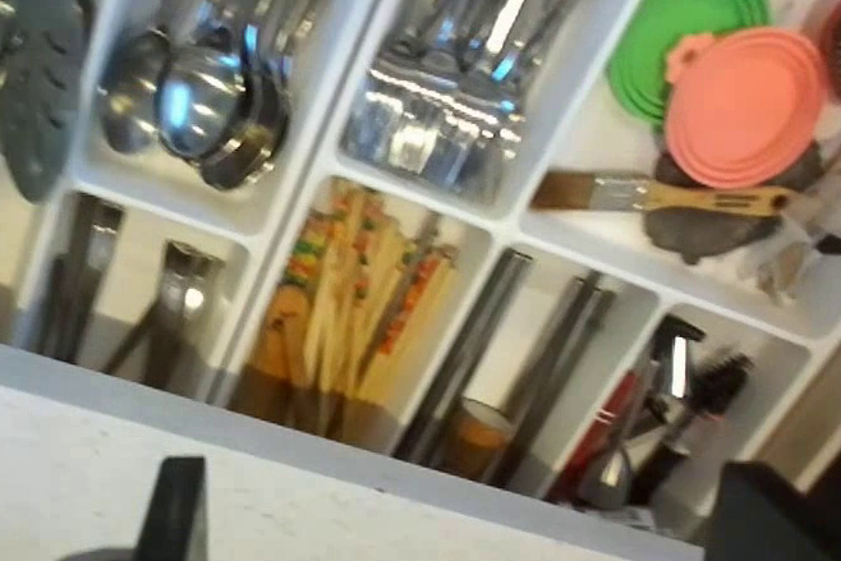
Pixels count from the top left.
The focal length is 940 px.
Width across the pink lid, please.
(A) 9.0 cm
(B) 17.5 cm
A

